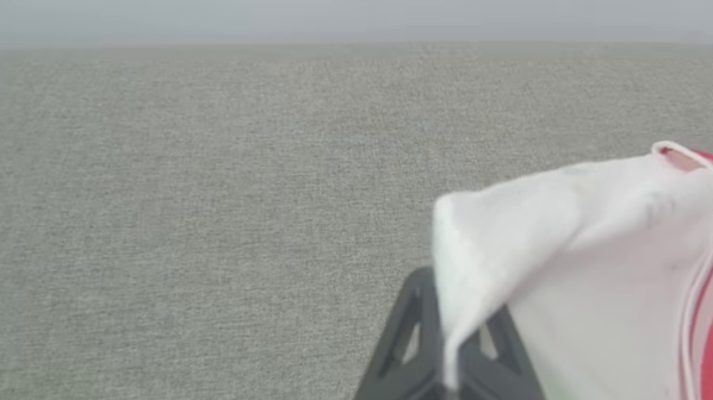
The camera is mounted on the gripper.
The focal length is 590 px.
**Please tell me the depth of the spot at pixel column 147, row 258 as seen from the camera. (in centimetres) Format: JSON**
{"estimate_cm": 26.7}

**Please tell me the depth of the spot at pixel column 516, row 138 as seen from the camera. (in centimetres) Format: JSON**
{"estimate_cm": 31.3}

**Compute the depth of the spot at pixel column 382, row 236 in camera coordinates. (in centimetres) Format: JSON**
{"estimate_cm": 26.8}

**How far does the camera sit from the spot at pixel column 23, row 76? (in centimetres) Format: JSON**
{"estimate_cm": 38.7}

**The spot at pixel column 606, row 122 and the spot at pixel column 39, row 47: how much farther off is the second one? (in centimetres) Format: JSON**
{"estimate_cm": 26.5}

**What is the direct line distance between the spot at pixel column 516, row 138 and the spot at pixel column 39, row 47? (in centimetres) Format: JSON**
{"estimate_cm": 46.7}

